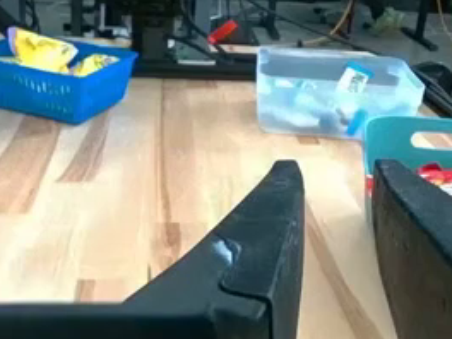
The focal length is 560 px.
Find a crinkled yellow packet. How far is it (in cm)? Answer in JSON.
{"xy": [43, 53], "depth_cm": 58.6}
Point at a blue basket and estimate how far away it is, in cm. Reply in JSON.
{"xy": [65, 98], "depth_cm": 55.6}
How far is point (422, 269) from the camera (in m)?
0.082
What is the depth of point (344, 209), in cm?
47.4
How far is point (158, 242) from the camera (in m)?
0.402
